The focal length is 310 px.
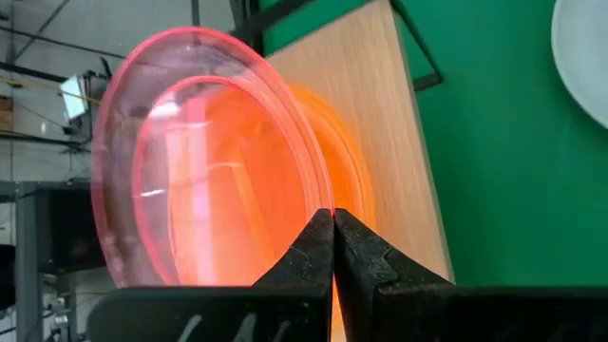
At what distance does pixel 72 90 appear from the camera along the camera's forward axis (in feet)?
7.36

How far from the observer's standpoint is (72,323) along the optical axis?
2.41 meters

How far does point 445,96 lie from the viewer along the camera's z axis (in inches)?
10.73

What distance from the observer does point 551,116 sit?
23.0cm

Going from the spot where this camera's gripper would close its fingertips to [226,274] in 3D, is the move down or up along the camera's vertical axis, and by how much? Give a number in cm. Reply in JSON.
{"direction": "down", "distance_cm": 2.8}

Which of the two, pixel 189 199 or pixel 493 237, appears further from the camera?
pixel 493 237

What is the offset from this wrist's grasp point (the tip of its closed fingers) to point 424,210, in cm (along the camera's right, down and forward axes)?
(4.6, -0.2, 3.6)

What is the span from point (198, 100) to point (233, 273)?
0.273ft

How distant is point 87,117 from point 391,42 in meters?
2.72

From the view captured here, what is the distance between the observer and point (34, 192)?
188.0 cm

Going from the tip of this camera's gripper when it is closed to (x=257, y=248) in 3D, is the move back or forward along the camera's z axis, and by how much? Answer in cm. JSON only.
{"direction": "forward", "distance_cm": 3.4}

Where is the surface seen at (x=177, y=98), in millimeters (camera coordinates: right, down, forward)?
(-62, -36, 147)

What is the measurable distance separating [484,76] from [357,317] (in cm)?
25.4

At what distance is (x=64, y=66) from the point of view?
2.55 m

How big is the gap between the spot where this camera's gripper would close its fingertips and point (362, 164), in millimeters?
60

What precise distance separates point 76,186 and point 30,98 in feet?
3.72

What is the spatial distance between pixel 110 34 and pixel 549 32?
2.87m

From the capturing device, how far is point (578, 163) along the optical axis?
221mm

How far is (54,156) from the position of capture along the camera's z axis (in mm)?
2412

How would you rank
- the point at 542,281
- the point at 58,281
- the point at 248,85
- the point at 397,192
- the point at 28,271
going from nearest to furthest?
1. the point at 248,85
2. the point at 397,192
3. the point at 542,281
4. the point at 28,271
5. the point at 58,281

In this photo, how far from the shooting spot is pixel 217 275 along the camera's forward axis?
147mm

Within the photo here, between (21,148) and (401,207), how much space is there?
10.767ft

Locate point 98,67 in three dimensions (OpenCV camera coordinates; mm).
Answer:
(-1591, -811, 2326)

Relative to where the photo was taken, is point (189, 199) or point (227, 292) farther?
point (189, 199)

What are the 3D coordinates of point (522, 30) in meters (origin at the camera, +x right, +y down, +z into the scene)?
(0.171, -0.114, 0.242)

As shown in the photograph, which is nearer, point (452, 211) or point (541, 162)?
point (541, 162)

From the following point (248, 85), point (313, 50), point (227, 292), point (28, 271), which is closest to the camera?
point (227, 292)
